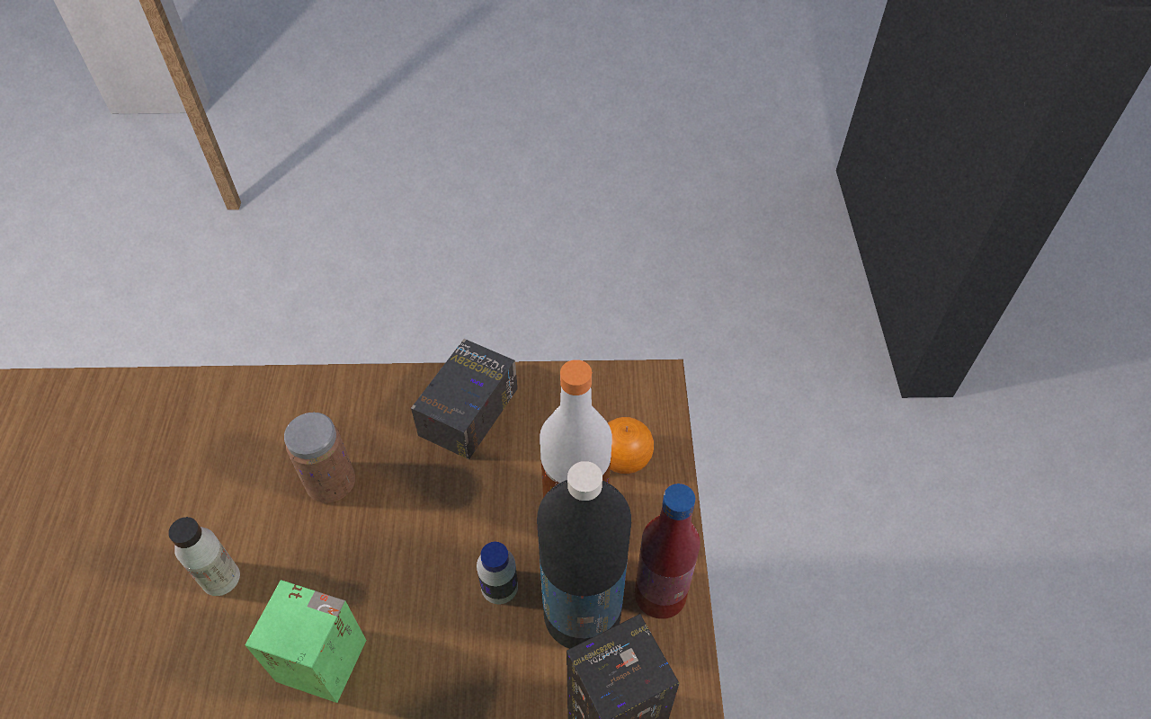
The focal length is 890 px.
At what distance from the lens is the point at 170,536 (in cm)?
93.4

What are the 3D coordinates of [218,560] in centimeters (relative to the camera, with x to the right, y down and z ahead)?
(-39.2, 22.1, 98.1)

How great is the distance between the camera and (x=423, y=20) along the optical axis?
3.138 metres

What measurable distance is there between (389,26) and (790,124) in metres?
1.427

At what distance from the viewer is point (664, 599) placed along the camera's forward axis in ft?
3.160

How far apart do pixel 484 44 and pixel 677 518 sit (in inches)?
100.72

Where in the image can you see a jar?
[319, 457]

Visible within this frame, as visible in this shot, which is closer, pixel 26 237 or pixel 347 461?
pixel 347 461

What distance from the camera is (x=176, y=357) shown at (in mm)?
2240

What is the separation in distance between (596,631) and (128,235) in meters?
2.109

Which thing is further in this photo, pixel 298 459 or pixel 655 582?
pixel 298 459

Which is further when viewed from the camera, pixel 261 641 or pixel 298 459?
pixel 298 459

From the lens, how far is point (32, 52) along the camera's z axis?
9.908ft

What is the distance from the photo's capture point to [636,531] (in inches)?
42.31

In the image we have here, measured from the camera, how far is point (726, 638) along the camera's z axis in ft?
5.937

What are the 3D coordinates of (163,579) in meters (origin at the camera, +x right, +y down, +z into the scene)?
(-0.480, 0.256, 1.037)

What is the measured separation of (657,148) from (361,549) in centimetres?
194.4

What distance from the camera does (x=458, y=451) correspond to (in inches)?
44.54
